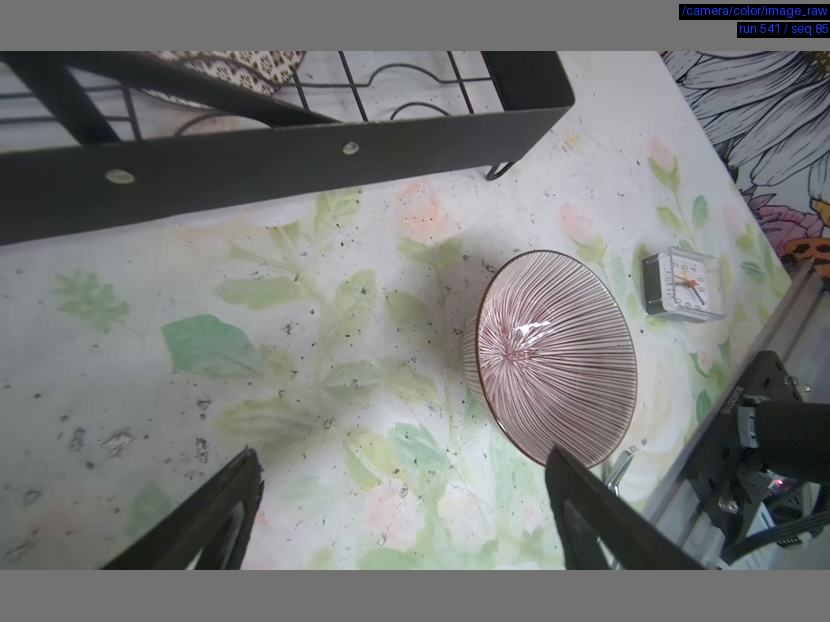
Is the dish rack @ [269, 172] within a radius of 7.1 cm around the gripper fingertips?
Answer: no
